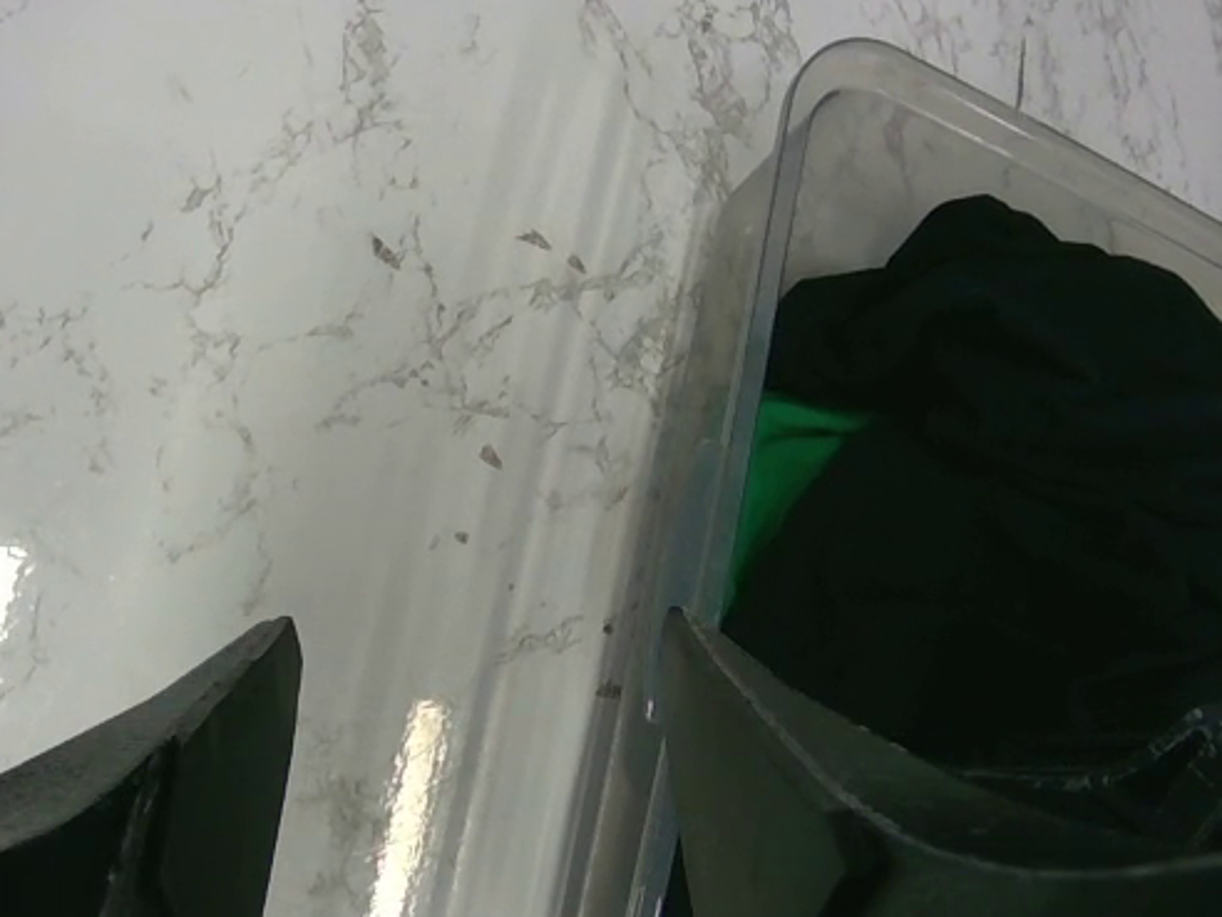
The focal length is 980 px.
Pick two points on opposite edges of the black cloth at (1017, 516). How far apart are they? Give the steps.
True size: about 21.2 cm
Opposite edges: (978, 759), (1063, 242)
Size in the image = sqrt((1063 - 978)^2 + (759 - 242)^2) = 524 px
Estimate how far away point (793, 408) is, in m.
0.380
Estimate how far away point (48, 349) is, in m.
0.327
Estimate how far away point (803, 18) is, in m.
0.453
